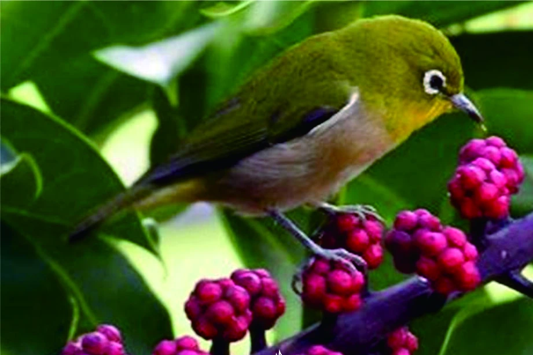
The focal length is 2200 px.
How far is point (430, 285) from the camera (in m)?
0.47
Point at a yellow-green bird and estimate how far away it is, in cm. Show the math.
Pixel: (310, 124)
Endpoints: (71, 238), (455, 52)
Apparent size = √((455 − 71)² + (238 − 52)²) = 427 px
True size ≈ 10.7 cm
Depth = focal length × true size ÷ apparent size = 2200 × 10.7 ÷ 427 = 55.1 cm
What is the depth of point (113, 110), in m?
0.59
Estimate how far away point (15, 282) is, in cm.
57.2
